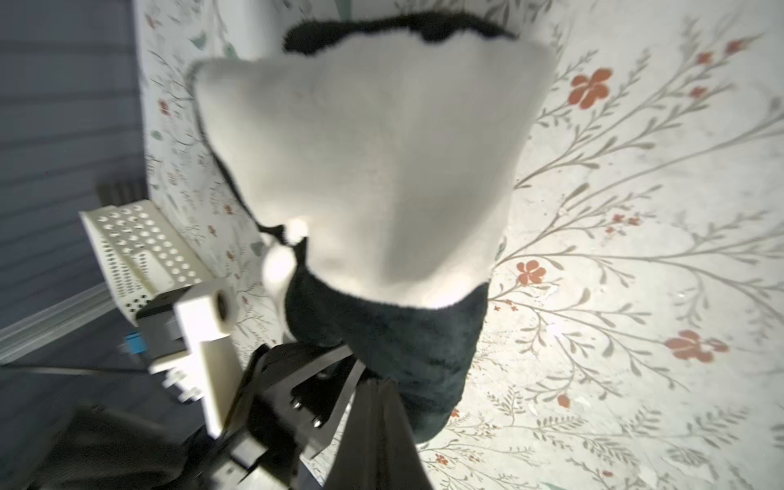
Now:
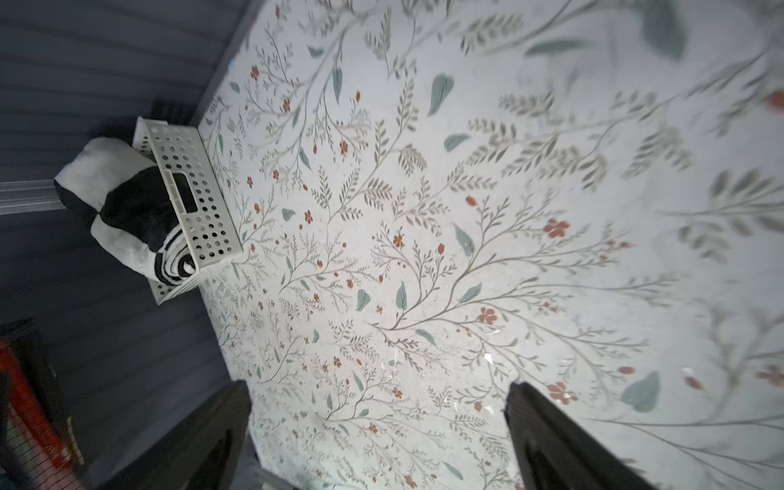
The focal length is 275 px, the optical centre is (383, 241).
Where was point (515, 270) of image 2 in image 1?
[543, 186]
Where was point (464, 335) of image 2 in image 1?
[505, 309]
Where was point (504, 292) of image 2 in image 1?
[539, 226]
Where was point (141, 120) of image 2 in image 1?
[84, 215]
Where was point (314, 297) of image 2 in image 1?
hidden
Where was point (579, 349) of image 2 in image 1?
[700, 263]
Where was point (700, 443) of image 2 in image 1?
out of view
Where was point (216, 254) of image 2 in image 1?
hidden
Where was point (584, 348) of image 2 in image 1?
[708, 258]
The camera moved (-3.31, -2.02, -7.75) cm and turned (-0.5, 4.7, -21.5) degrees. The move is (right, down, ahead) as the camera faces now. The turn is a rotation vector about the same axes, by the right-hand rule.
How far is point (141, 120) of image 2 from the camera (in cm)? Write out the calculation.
Match in image 1: (84, 215)
Lens distortion: small
Without the rotation = (84, 215) rotated by (0.5, -4.7, 21.5) degrees = (65, 87)
Disparity in x = 65 - 141 = -76 px
Pixels from centre = 65 - 383 = -318 px
Depth = (focal length * move right - pixels from centre * move ahead) / disparity = (275 * (-3.31) - (-318) * (-7.75)) / (-76) = (-910.25 - 2464.5) / (-76) = -3374.75 / (-76) = 44.4 cm
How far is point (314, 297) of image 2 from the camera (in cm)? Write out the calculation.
Match in image 1: hidden, so can't triangulate
Depth by eye ≈ 40.8 cm
